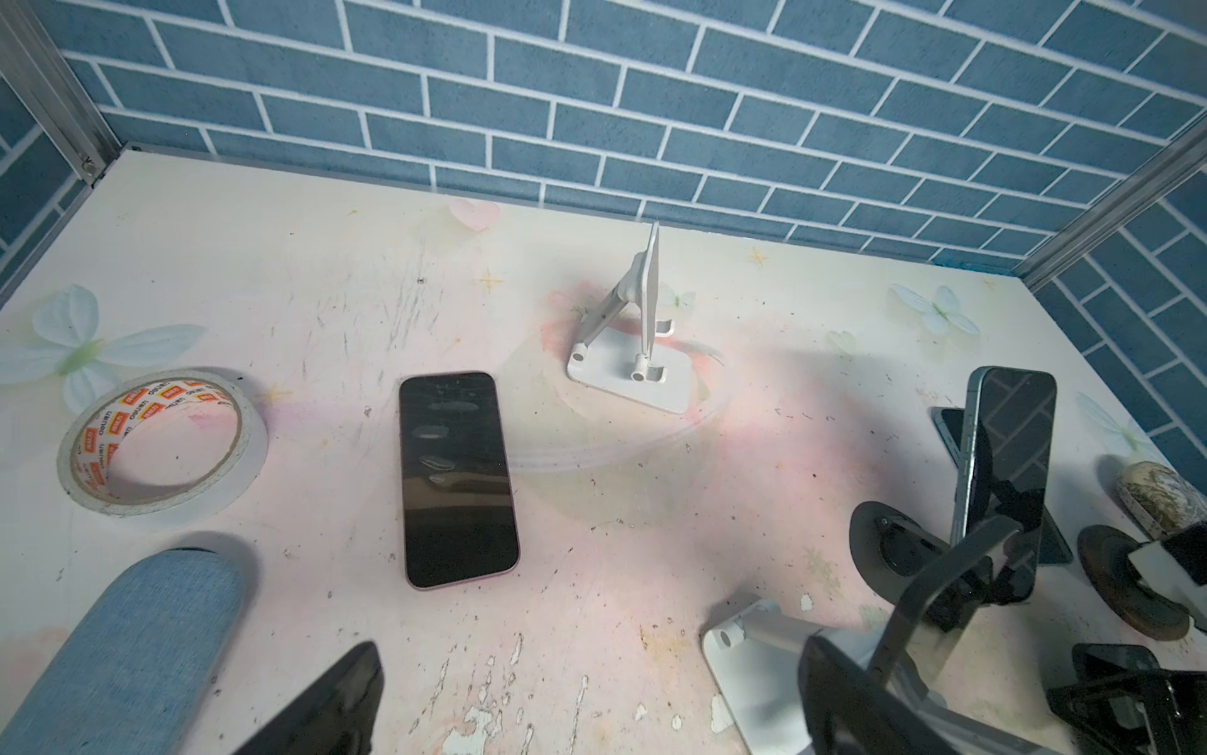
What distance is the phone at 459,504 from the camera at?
290 mm, roughly.
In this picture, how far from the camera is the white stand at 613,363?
That's 379 mm.
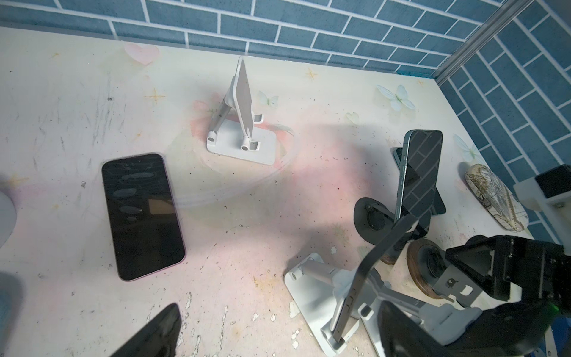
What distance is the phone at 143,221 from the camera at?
251 mm, roughly.
